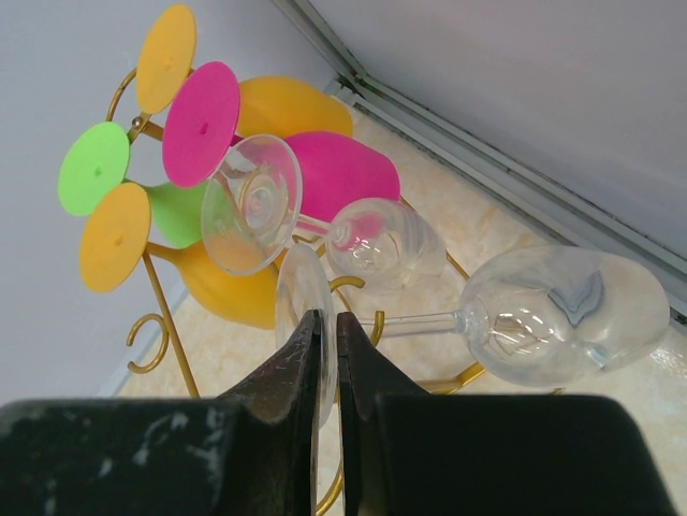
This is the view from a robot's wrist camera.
pixel 426,361 depth	49.1 cm.
3D dist pixel 426,361 to pixel 519,95	29.7 cm.
pixel 84,266 observed depth	28.3 cm.
sensor-to-pixel 519,95 distance	37.1 cm.
